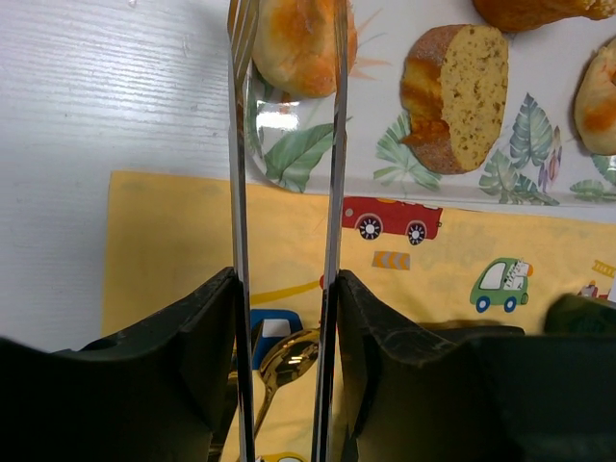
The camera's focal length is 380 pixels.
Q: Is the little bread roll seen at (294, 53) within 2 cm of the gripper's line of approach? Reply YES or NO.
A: NO
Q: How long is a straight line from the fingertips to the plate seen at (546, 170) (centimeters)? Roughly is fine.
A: 33
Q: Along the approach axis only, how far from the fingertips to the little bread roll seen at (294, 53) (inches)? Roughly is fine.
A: 5
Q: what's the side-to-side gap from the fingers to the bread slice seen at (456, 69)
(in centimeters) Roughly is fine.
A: right 11
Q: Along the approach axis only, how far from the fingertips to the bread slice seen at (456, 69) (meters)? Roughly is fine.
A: 0.17
